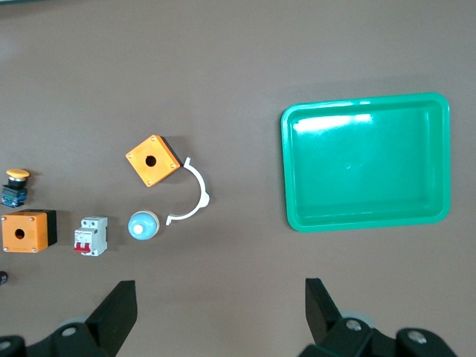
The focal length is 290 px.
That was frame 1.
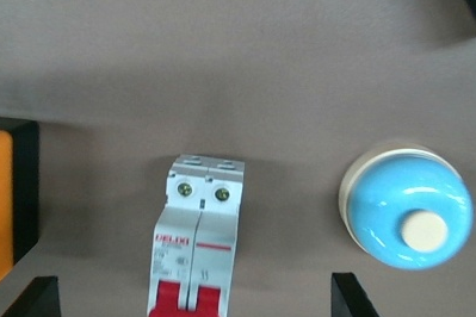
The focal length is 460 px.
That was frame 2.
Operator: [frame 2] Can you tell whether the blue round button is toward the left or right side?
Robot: right
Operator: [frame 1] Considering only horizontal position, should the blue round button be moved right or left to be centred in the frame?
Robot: right
